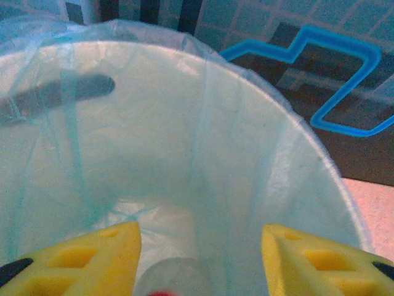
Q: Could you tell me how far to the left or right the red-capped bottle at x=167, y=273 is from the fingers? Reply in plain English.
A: 4.6 cm to the left or so.
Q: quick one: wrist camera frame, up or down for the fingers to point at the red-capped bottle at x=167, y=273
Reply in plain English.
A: Down, as the camera sees it.
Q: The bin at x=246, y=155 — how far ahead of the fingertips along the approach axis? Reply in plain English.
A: 12.0 cm from the fingertips.
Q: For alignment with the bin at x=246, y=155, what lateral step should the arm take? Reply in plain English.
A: Something like 4.0 cm to the right.
